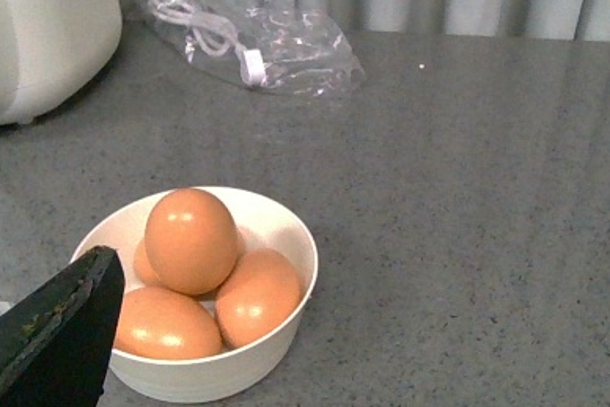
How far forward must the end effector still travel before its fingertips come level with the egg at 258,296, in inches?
Approximately 5 inches
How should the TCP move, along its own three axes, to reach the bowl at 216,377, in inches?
Left 2 inches, down 6 inches, forward 4 inches
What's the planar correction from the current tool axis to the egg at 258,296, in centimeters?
Left 3 centimeters, down 14 centimeters
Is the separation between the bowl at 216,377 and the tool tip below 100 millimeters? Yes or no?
No
